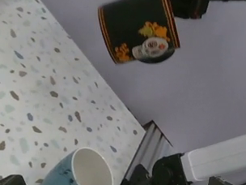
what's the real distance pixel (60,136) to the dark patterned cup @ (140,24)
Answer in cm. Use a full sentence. From pixel (60,136) to the dark patterned cup @ (140,24) it is 25.5 cm.
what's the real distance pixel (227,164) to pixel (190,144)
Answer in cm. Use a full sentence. From pixel (227,164) to pixel (190,144) it is 39.4 cm.
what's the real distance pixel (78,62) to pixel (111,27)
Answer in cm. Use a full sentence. From pixel (78,62) to pixel (111,27) it is 29.3 cm.
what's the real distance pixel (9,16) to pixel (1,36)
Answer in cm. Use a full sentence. From pixel (9,16) to pixel (1,36) it is 6.9 cm.
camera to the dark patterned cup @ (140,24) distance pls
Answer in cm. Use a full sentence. Along the camera's viewing axis, the dark patterned cup @ (140,24) is 49.0 cm out.
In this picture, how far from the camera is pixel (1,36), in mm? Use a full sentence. The camera is separated from pixel (1,36) by 624 mm.
